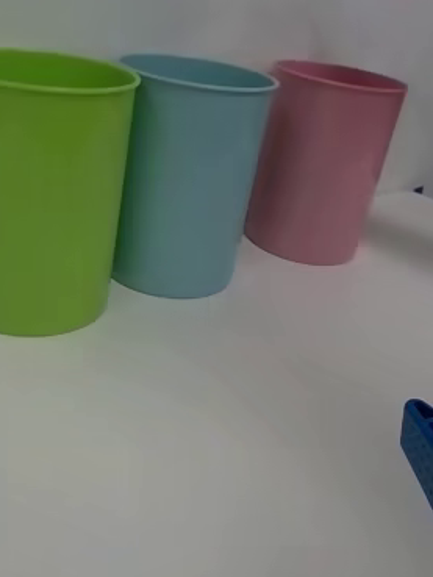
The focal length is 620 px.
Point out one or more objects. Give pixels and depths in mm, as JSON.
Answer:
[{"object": "pink bin", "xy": [325, 163], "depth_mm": 654}, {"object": "light blue bin", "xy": [189, 179], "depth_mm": 533}]

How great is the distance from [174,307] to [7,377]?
18.0 centimetres

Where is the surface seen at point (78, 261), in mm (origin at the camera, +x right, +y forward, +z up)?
(-113, 497, 22)

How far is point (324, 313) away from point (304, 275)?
7.9 cm

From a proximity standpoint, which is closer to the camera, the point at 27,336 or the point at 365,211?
the point at 27,336

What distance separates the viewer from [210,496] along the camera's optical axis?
0.400 m

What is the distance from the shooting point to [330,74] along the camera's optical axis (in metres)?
0.715

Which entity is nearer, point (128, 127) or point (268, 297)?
point (128, 127)

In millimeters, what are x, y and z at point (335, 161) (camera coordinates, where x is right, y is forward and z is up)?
(126, 653, 135)

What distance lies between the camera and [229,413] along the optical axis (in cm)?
47.2

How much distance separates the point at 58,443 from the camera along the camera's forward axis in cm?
41.6

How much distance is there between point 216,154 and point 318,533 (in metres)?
0.305

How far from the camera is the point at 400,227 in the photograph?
0.879 metres

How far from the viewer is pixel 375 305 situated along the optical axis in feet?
2.156

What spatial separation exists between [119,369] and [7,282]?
0.115 metres

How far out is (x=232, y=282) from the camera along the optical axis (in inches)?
25.80

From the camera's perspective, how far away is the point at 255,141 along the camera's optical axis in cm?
55.1

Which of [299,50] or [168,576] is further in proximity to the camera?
[299,50]
